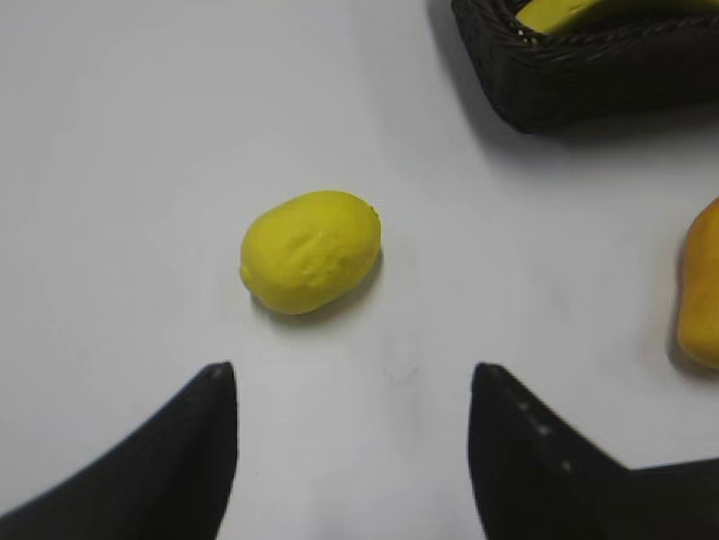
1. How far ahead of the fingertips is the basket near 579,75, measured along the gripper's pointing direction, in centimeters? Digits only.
26.0
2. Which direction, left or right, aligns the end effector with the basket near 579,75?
right
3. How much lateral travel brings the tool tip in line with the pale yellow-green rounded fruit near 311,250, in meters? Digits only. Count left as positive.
0.020
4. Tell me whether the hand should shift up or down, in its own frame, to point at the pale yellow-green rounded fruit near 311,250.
down
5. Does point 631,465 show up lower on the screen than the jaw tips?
yes
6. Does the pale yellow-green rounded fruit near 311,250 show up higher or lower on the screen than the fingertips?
higher
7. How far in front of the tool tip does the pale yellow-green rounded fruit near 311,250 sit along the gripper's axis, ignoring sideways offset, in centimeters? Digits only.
20.0
